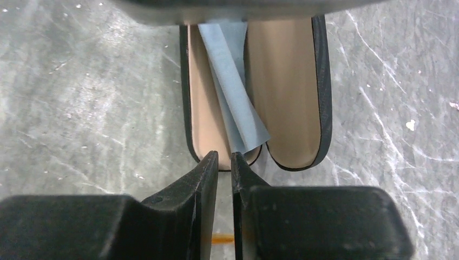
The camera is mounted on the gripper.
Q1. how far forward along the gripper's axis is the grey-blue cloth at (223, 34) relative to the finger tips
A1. That'd be 9.4 centimetres.

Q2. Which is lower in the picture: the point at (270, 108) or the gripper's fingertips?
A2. In the picture, the gripper's fingertips appear lower than the point at (270, 108).

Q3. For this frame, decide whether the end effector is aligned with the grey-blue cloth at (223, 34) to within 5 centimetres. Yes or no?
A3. Yes

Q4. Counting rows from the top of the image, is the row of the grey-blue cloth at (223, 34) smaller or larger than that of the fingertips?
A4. The row number is smaller for the grey-blue cloth at (223, 34).

